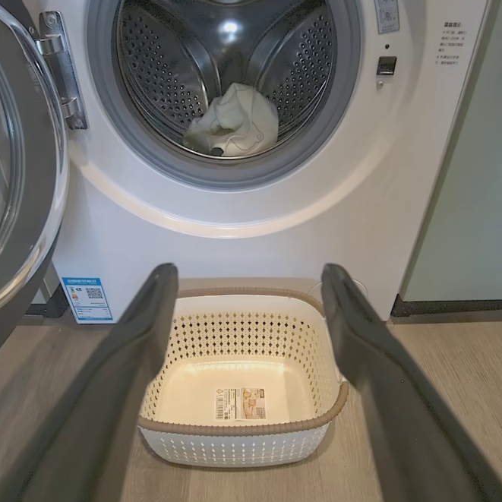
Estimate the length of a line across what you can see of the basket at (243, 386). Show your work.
Actual size ≈ 25.2 cm
Edge pixels: (243, 288), (243, 466)
Size in pixels = 466 - 288 = 178 px
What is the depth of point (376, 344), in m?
0.071
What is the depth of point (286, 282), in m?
0.657
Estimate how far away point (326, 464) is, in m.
0.531
